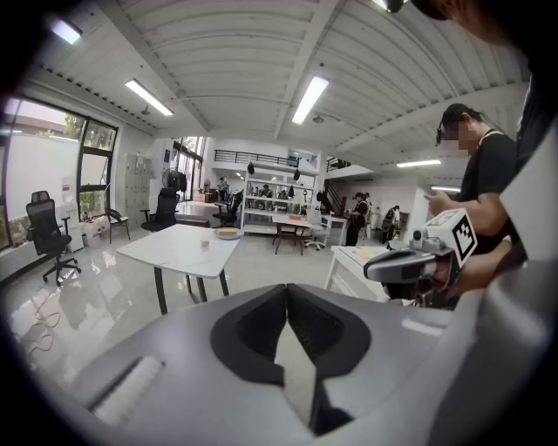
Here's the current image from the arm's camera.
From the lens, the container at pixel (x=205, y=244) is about 716 millimetres away.
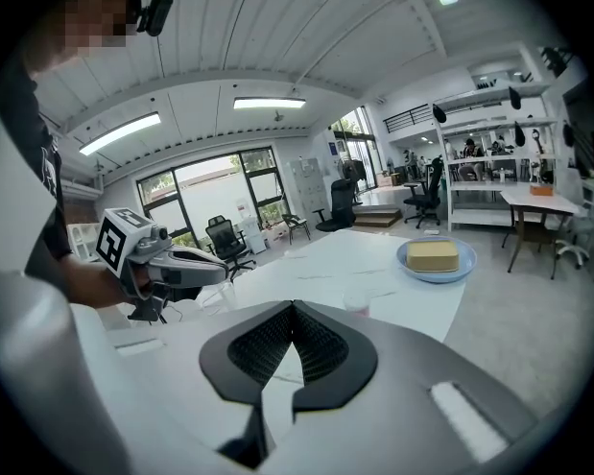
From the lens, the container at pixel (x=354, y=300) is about 267 millimetres away.
